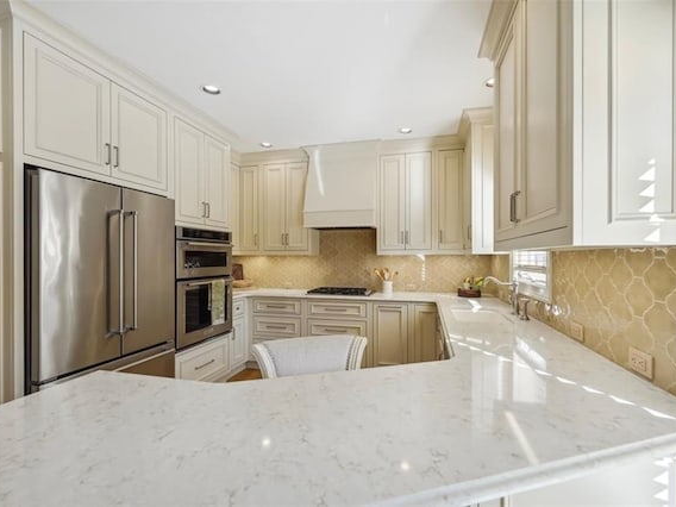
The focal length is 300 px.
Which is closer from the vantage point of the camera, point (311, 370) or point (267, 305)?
point (311, 370)

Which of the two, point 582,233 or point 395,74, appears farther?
point 395,74

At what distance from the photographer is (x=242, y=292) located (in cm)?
363

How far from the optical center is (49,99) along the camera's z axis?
1625mm

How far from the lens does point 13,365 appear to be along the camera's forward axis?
149 cm

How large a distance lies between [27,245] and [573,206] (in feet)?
7.35

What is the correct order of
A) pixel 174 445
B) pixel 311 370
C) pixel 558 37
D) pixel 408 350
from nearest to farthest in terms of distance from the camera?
1. pixel 174 445
2. pixel 558 37
3. pixel 311 370
4. pixel 408 350

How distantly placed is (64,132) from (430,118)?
2.60 metres

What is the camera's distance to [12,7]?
1471 mm

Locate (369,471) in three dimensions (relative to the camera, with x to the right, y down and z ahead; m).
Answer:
(0.06, 0.41, 0.56)

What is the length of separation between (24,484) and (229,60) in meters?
2.12

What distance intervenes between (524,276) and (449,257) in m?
1.28

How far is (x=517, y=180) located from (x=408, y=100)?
154 centimetres

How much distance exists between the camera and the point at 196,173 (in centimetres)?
267

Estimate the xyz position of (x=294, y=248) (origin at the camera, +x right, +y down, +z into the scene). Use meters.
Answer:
(-0.52, -0.07, 3.71)

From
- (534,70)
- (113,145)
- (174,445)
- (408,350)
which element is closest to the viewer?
(174,445)

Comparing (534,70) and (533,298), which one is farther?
(533,298)

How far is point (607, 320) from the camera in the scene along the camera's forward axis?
3.88 ft

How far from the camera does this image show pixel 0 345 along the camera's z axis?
1.51 metres

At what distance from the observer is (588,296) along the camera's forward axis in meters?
1.33

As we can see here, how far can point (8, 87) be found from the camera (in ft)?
4.89

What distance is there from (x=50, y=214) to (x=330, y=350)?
5.11 ft

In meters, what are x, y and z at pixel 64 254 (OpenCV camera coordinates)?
(-1.42, 0.00, 1.62)
